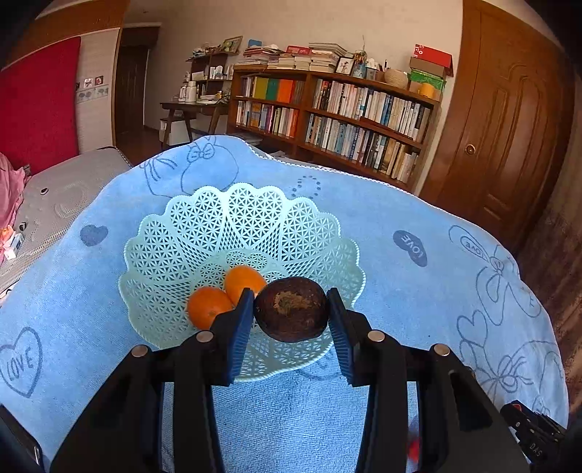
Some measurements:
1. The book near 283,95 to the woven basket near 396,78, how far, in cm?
About 86.5 cm.
